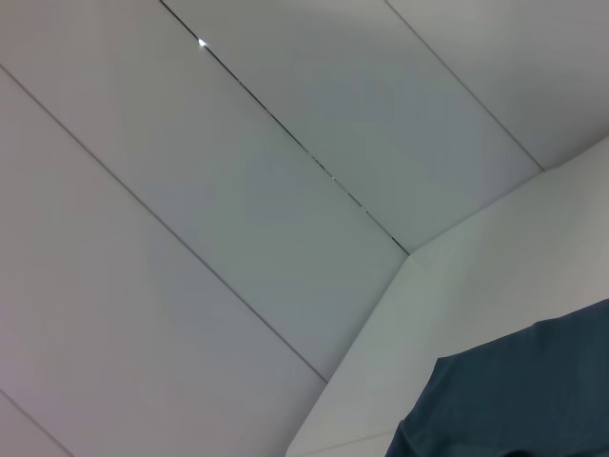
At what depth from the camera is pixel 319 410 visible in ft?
3.610

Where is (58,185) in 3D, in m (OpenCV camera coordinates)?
(-0.473, -0.087, 1.095)

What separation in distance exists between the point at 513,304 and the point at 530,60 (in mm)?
486

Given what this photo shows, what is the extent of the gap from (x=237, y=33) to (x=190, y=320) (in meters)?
0.650

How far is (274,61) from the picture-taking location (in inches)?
51.08

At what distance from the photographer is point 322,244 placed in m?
1.332

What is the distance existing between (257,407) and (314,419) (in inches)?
4.43

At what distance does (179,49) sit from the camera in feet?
4.366

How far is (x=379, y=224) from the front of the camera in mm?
1433

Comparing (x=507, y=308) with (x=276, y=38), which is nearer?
(x=507, y=308)

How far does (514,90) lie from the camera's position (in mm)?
1087

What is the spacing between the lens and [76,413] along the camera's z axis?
0.957 meters

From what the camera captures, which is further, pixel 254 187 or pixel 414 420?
pixel 254 187

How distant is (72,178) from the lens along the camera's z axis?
1.111 m

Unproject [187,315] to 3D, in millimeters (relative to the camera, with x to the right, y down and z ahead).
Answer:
(-235, 162, 1115)

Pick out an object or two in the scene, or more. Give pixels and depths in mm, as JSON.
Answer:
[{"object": "blue shirt", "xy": [523, 400], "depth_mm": 578}, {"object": "worktop", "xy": [476, 286], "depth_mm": 959}]

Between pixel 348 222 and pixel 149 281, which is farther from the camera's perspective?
pixel 348 222

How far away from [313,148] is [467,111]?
1.278ft
